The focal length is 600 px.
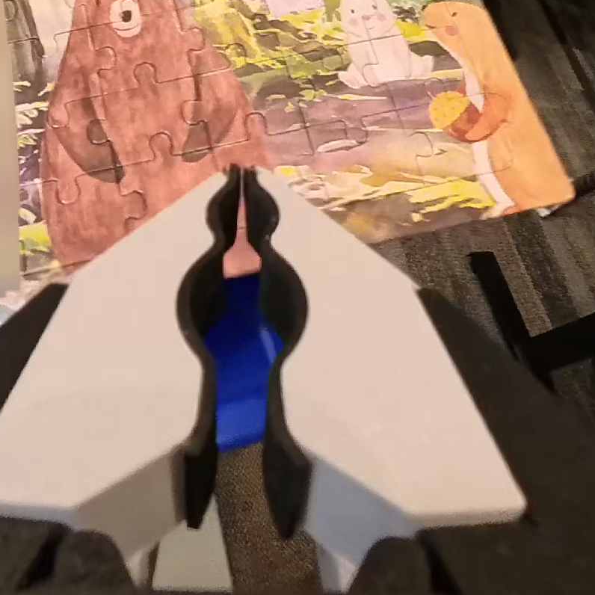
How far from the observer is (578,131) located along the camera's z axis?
7.262 feet

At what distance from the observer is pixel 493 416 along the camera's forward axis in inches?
3.11

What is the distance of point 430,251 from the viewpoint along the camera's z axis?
5.041 feet

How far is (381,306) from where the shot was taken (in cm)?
9.3

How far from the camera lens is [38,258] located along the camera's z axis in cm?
18.7

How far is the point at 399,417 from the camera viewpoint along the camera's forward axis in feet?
0.254

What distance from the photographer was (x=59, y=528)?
64 millimetres

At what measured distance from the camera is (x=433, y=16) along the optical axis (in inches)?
8.86
